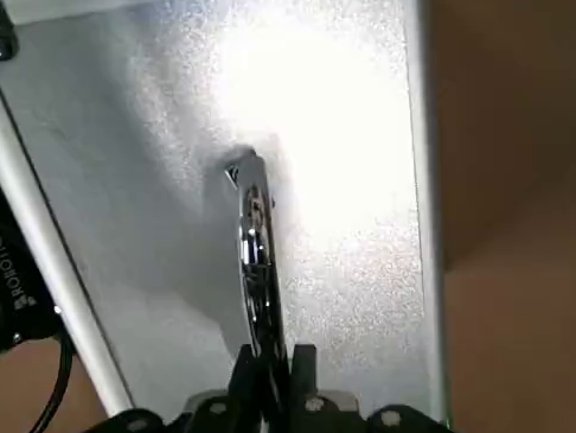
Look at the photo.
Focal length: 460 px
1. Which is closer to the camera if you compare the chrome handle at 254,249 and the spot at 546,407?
chrome handle at 254,249
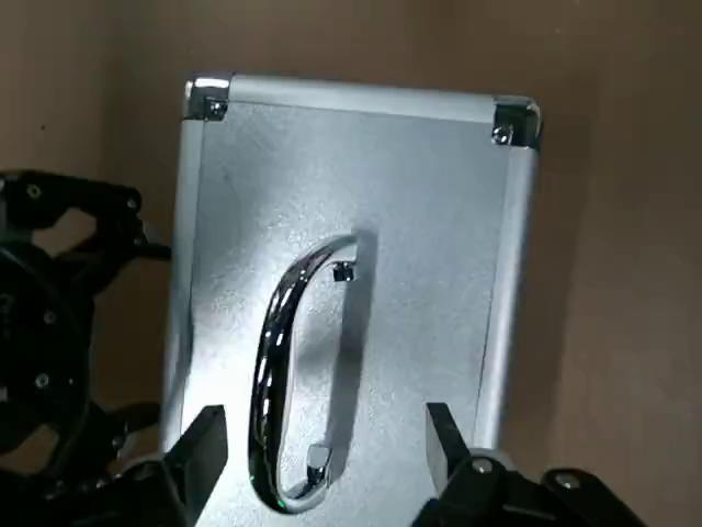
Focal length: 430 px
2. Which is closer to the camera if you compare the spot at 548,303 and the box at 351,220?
box at 351,220
